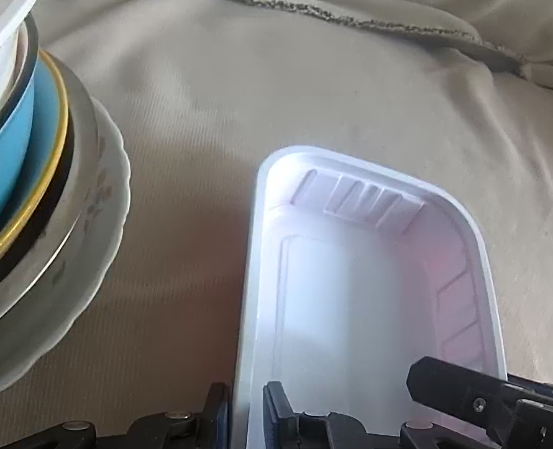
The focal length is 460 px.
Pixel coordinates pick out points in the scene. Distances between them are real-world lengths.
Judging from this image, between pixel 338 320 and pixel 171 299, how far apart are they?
0.069 m

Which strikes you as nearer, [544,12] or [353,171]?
[353,171]

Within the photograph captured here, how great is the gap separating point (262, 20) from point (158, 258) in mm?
262

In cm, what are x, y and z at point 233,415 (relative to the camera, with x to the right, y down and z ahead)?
(-1.2, 5.4, 12.2)

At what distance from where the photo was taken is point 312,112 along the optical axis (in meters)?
0.298

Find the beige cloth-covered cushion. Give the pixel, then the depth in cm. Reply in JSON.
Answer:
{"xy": [363, 87], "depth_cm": 34.4}

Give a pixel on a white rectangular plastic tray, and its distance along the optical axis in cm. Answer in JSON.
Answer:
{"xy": [371, 300], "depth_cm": 19.8}

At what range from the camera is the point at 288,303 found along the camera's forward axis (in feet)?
0.606

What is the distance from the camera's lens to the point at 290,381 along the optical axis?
0.166 m

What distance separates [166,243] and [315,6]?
1.062 feet

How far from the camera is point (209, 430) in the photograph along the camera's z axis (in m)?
0.096

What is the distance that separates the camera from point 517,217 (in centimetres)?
30.9

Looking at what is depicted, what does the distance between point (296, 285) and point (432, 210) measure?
0.241ft

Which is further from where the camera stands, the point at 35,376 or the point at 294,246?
the point at 294,246

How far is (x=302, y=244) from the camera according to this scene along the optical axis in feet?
0.665

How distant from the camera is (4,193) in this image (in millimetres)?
106

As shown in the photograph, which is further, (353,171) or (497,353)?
(353,171)

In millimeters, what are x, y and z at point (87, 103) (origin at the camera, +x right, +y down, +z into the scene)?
(-67, -46, 155)

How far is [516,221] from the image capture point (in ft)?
1.000
